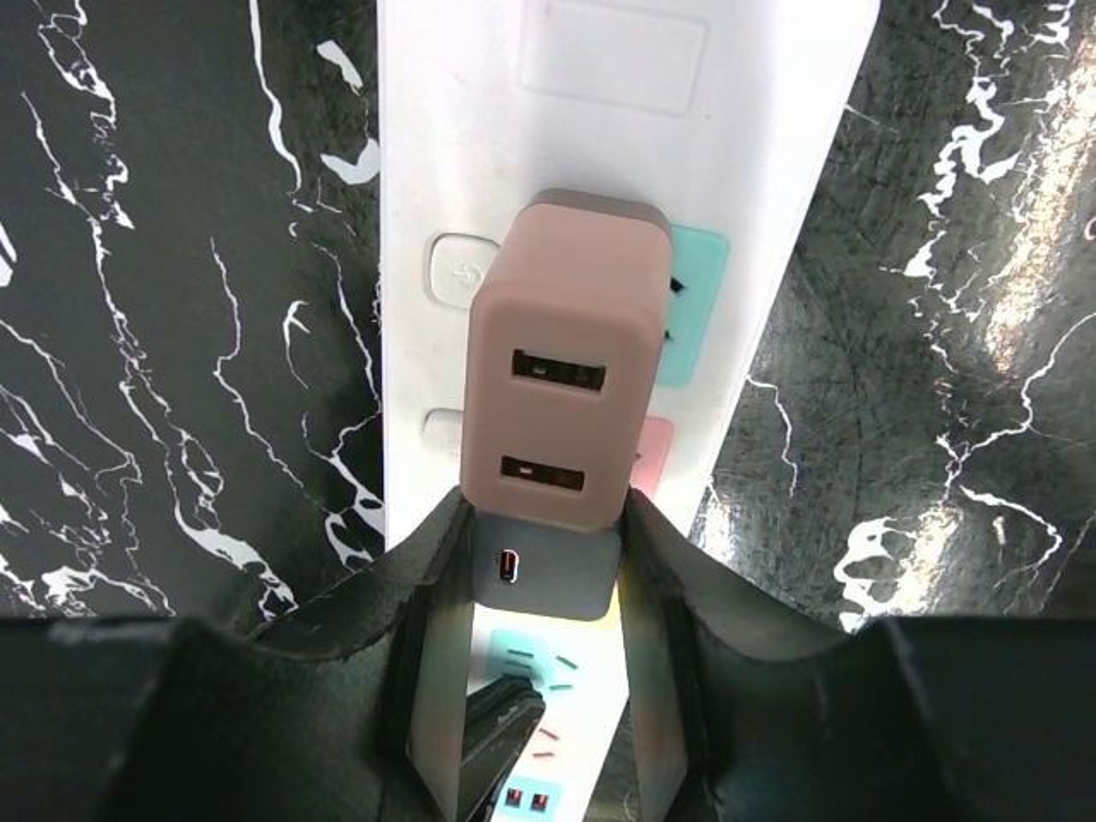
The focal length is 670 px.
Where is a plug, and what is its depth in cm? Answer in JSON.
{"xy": [572, 300], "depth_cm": 9.6}
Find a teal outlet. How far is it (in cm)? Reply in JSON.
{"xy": [702, 252], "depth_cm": 12.7}
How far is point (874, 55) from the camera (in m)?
0.129
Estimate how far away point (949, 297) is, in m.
0.154
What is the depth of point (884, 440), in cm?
17.8
